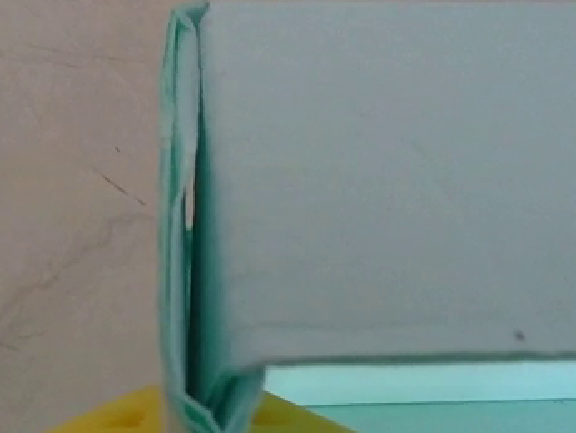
Is it the point at x=402, y=250 or the point at x=134, y=159 that's closer to the camera? Answer in a sentence.
The point at x=402, y=250 is closer.
Quick check: how far is the point at x=275, y=297 from the point at x=120, y=375? [centimetres] Tell me briefly.
About 16.0 centimetres, straight-line.
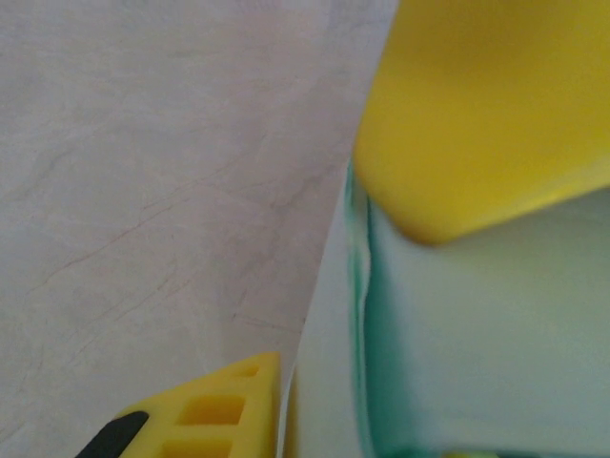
Is it the point at x=293, y=31 or the point at x=110, y=258 that's closer to the camera? Answer in a sentence.
The point at x=110, y=258 is closer.
Quick check: how far is the point at x=293, y=31 from the point at x=31, y=37? [centimetres] Tell me briefly.
About 20.5 centimetres, straight-line.
